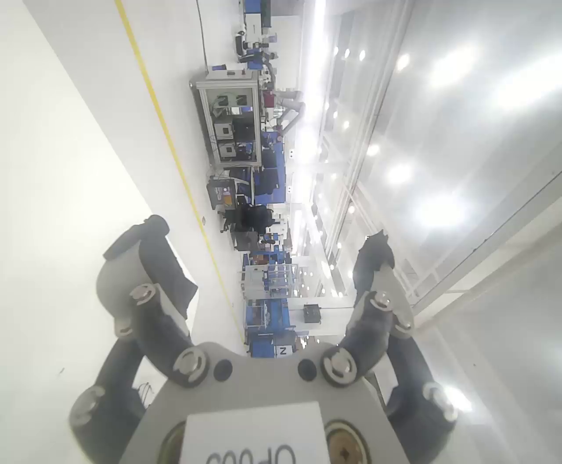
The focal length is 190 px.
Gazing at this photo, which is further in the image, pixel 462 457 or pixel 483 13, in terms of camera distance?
pixel 462 457

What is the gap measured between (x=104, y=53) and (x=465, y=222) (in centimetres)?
481.6

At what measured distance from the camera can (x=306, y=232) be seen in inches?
265.65

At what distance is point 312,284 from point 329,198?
3.144m

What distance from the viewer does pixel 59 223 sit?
31.6cm

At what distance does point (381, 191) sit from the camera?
4.911m

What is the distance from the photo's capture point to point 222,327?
3643 mm

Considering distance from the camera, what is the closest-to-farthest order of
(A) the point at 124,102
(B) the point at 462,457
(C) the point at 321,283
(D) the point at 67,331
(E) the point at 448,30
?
1. (D) the point at 67,331
2. (A) the point at 124,102
3. (E) the point at 448,30
4. (B) the point at 462,457
5. (C) the point at 321,283

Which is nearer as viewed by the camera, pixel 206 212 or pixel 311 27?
pixel 206 212

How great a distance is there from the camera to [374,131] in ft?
15.690

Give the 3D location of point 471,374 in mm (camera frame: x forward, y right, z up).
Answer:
(3718, 3825, -2737)

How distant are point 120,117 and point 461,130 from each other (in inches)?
170.44

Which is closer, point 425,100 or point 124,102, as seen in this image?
point 124,102

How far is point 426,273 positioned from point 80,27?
5819 mm

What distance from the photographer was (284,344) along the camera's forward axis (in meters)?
5.796

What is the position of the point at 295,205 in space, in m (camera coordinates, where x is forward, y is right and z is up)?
(6.376, 0.832, 0.821)

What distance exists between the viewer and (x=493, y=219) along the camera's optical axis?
2.851 meters

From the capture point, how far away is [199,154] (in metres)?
2.825

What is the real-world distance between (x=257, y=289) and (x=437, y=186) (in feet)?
16.207

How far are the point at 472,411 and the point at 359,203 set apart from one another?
4.766 metres

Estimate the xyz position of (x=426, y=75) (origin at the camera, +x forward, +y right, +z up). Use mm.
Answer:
(3339, 2661, 2639)

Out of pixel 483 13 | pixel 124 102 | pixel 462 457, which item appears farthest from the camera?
pixel 462 457

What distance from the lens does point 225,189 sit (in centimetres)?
331.7
